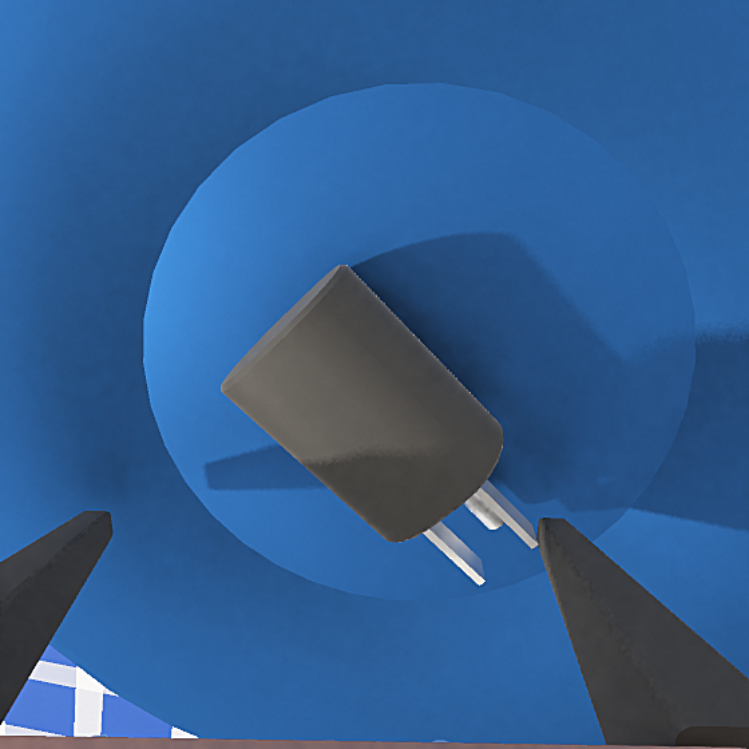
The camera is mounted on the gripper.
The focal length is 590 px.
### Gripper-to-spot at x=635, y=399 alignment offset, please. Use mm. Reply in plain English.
63 mm to the right and 25 mm up should do it.

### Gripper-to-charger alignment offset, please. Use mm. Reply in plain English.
11 mm to the right and 30 mm up should do it.

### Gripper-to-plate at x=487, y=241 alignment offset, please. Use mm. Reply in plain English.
31 mm to the right and 56 mm up should do it.

